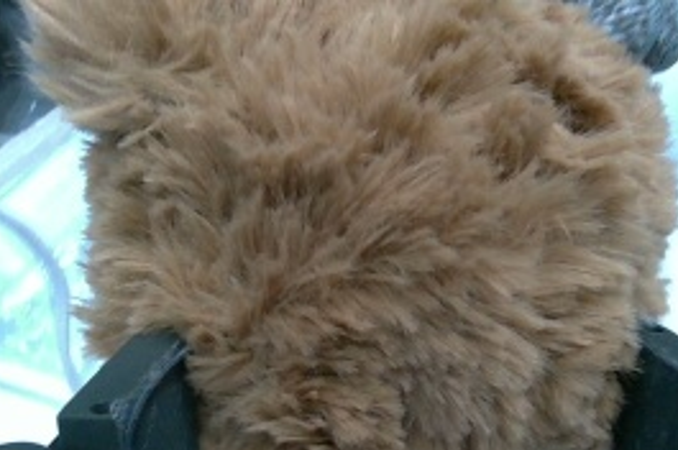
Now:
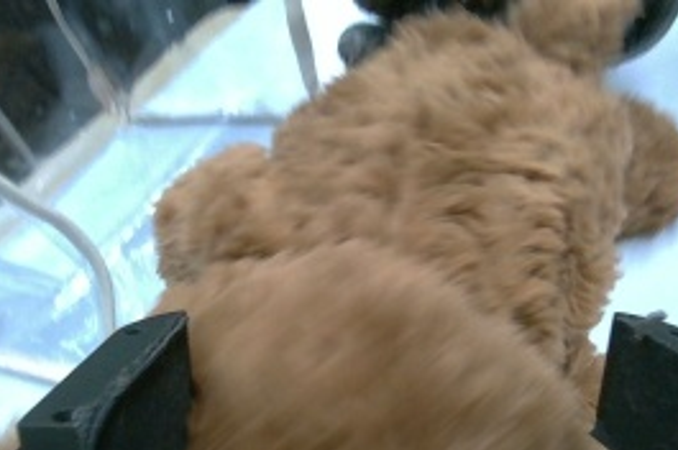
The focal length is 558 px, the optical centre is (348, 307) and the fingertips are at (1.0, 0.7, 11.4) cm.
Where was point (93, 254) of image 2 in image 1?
[46, 254]
